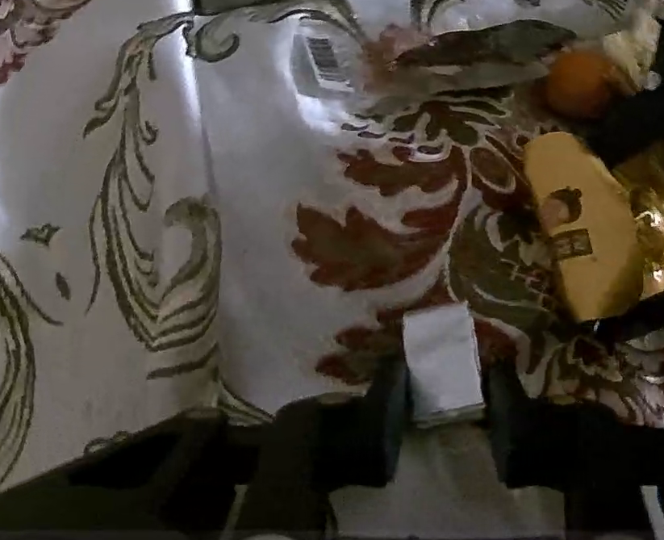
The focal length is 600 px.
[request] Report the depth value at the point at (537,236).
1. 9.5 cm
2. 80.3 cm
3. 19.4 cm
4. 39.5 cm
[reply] 3
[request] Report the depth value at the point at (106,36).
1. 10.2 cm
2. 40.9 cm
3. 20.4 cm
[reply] 3
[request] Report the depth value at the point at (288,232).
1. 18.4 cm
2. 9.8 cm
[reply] 1
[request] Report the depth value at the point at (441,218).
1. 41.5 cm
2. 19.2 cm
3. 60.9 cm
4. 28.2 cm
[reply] 2
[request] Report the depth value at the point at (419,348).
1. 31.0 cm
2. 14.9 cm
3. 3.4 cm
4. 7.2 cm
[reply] 2
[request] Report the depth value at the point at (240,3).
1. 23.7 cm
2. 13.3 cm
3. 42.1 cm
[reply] 1
